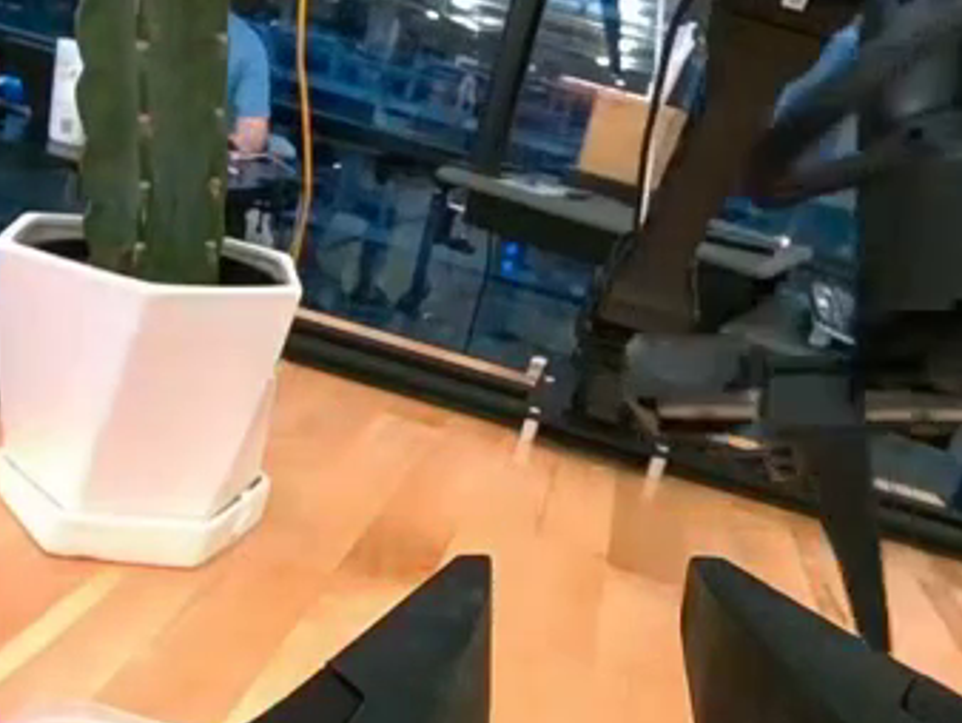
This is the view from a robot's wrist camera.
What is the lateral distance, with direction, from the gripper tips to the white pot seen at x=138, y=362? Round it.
I'd say 0.17 meters left.
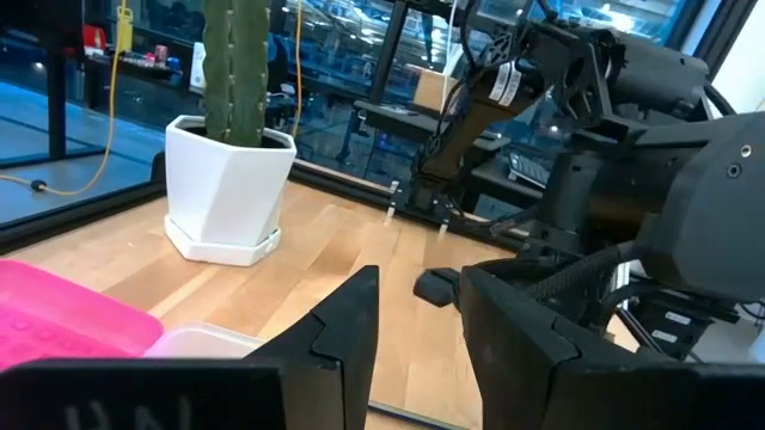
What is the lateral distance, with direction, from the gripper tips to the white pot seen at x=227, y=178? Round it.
I'd say 0.17 meters left.
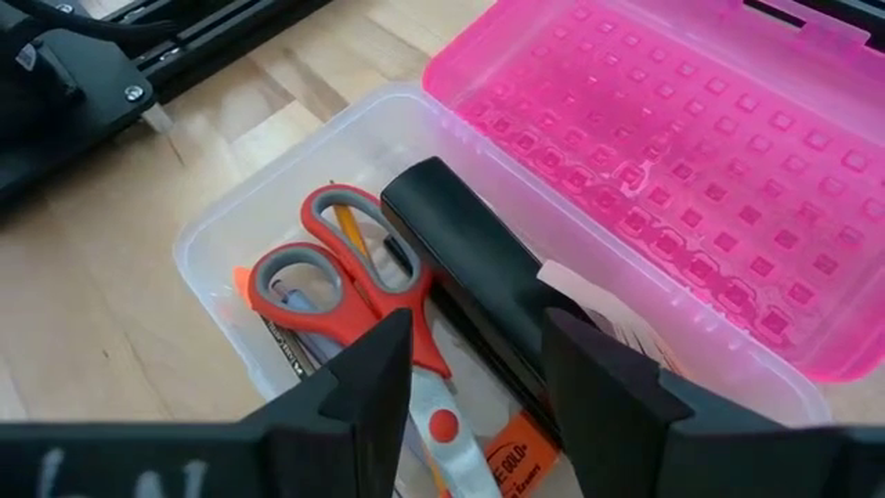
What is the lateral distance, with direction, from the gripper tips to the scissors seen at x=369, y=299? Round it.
I'd say 0.04 meters left.
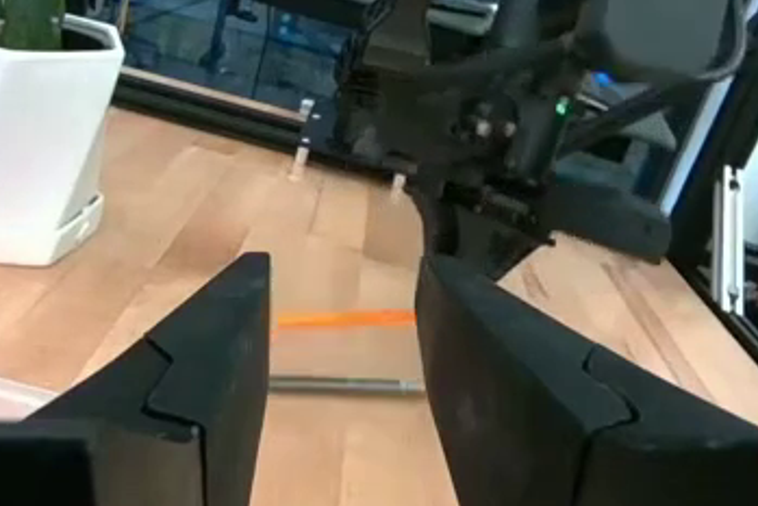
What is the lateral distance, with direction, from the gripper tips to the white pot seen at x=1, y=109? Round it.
I'd say 0.17 meters left.
